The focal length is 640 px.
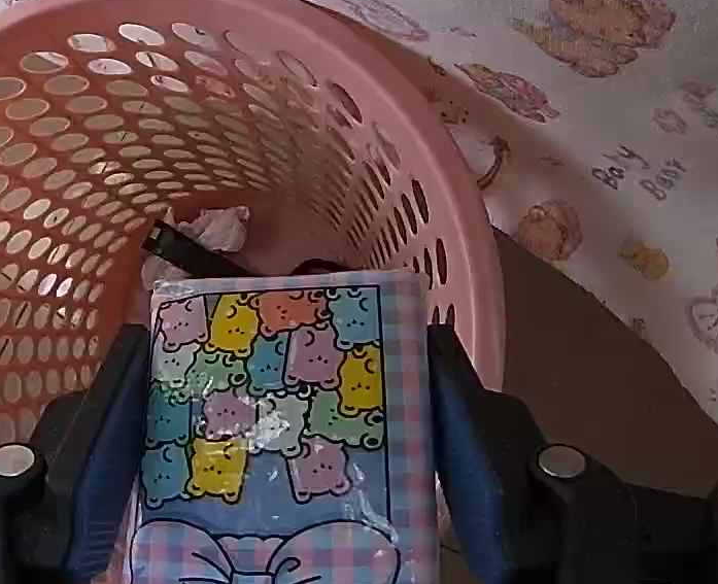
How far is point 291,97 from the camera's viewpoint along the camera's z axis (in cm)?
23.7

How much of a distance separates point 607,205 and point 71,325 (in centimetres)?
29.9

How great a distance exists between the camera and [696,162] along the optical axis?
0.475ft

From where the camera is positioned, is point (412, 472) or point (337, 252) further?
point (337, 252)

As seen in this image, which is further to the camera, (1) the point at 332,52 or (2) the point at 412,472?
(1) the point at 332,52

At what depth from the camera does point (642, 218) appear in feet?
0.620

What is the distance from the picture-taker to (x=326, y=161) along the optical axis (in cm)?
28.5

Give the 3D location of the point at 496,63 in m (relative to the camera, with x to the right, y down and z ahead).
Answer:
(0.037, -0.058, 0.153)

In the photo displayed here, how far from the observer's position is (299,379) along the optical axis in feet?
0.344

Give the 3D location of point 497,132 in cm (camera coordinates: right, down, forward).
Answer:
(4.7, -5.2, 20.5)

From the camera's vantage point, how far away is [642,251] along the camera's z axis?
198 millimetres

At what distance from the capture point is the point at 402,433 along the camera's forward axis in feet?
0.326

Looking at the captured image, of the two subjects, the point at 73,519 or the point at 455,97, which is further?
the point at 455,97

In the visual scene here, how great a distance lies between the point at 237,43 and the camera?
0.211 metres

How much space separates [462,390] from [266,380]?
32 millimetres

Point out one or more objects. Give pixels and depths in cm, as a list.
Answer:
- colourful bear-print tissue pack (278, 461): 9.8 cm

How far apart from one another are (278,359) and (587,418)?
0.314 m

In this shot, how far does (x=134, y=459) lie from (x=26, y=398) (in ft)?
0.775
